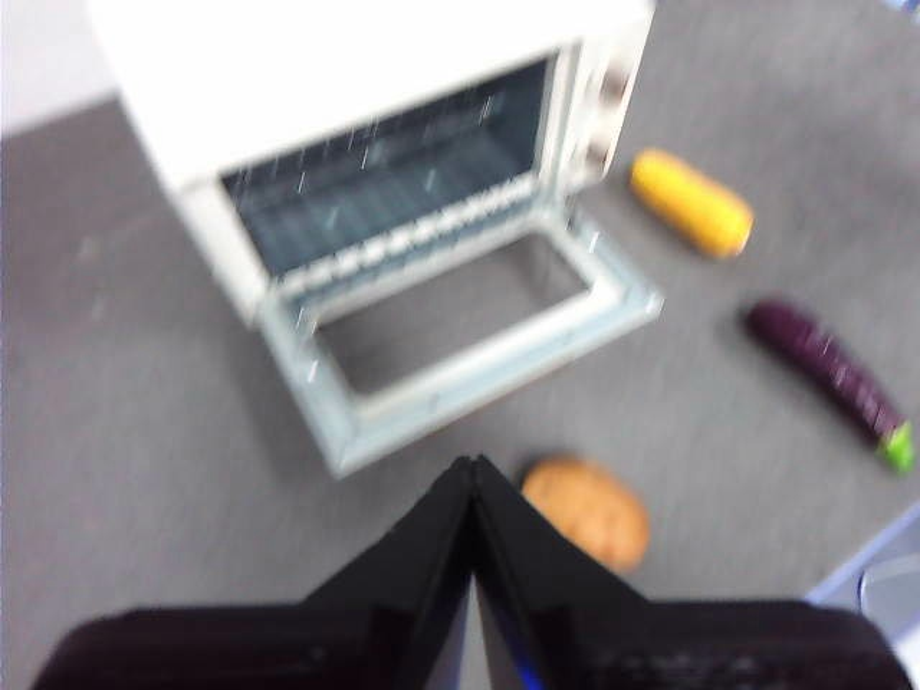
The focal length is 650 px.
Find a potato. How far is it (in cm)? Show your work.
Pixel: (588, 509)
Edges: (529, 458), (646, 549)
Span in pixels = √((646 − 529)² + (549 − 458)²) = 148 px
Real span ≈ 11.1 cm
Depth = focal length × real span ÷ span in pixels = 650 × 11.1 ÷ 148 = 48.8 cm
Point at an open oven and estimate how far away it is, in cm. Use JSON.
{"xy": [361, 86], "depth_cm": 42.5}
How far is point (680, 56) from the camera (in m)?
0.75
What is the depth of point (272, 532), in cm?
49.3
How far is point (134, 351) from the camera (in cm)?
56.4
